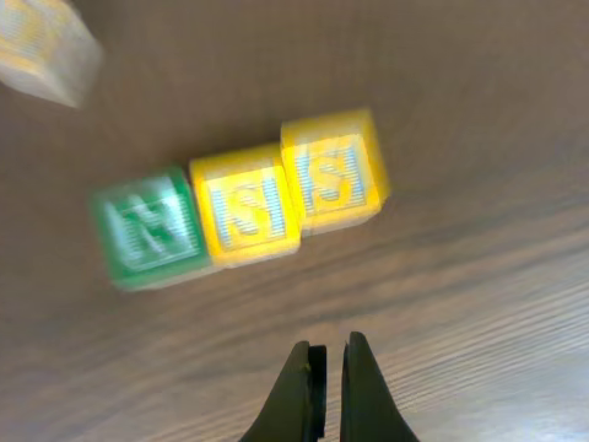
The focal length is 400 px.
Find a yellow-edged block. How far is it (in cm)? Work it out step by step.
Position in the image: (247, 210)
Edges: (200, 216), (288, 196)
Apparent size = √((288 - 200)² + (216 - 196)²) = 90 px
True size ≈ 3.1 cm
Depth = focal length · true size / apparent size = 400 · 3.1 / 90 = 13.8 cm
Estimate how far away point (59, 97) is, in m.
0.163
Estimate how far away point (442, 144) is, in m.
0.180
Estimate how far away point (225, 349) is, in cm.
16.0
